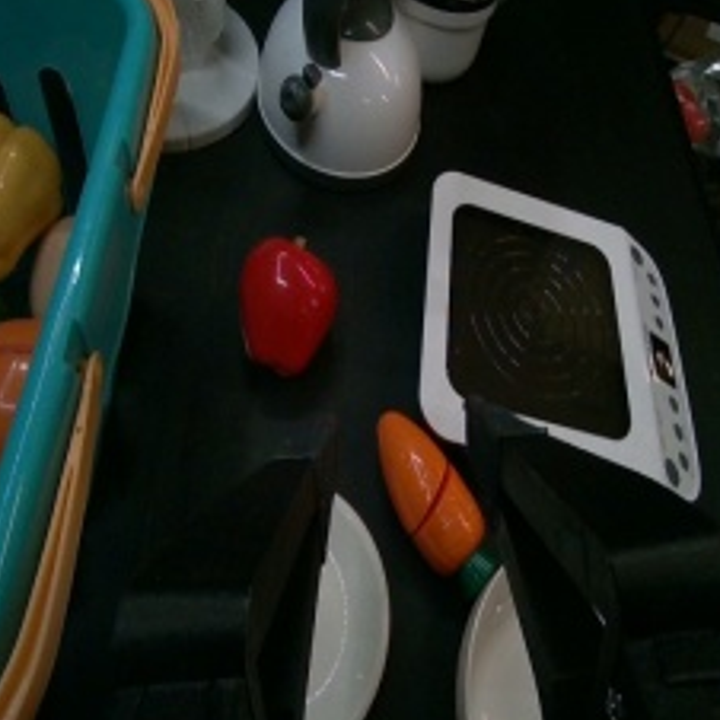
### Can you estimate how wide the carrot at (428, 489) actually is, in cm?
3.1 cm

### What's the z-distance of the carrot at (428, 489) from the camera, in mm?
243 mm

